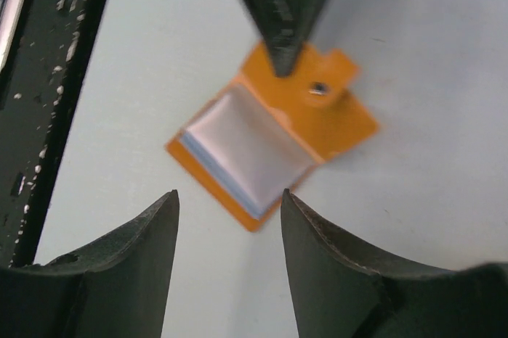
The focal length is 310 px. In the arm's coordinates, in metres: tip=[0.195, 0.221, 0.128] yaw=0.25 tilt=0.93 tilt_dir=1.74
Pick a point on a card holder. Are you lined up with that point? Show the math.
Card holder: pixel (340, 126)
Spot straight below the gripper: (214, 187)
Offset right in the image ≈ 0.086 m
Offset up in the image ≈ 0.045 m
Image right, in the arm's axes = (cos(yaw), sin(yaw)) = (cos(0.25), sin(0.25)) = (0.969, 0.247)
Image up, in the arm's axes = (-sin(yaw), cos(yaw)) = (-0.247, 0.969)
Move = offset right × image right + offset up × image up = 0.086 × (0.969, 0.247) + 0.045 × (-0.247, 0.969) = (0.072, 0.065) m
New position = tip + move = (0.195, 0.221) + (0.072, 0.065) = (0.267, 0.286) m
Distance to move = √(0.072² + 0.065²) = 0.097 m
Lined up (within 0.02 m)? 0.097 ≥ 0.02, so no
